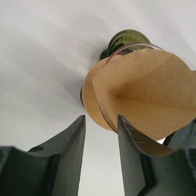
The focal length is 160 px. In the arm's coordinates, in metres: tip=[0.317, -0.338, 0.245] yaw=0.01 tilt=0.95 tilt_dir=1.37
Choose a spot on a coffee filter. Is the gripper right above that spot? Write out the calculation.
Coffee filter: at (150, 94)
Where the gripper would land: (101, 118)
Offset right in the picture ≈ 0.073 m
Offset up in the picture ≈ 0.026 m
Picture right, in the arm's axes = (cos(yaw), sin(yaw)) = (cos(0.01), sin(0.01)) = (1.000, 0.010)
Picture up, in the arm's axes = (-sin(yaw), cos(yaw)) = (-0.010, 1.000)
Move = offset right · picture right + offset up · picture up = 0.073 · (1.000, 0.010) + 0.026 · (-0.010, 1.000) = (0.073, 0.027) m
Target = tip + move = (0.317, -0.338) + (0.073, 0.027) = (0.390, -0.311) m
Distance to move = √(0.073² + 0.027²) = 0.078 m
Lined up (within 0.02 m)? 0.078 ≥ 0.02, so no
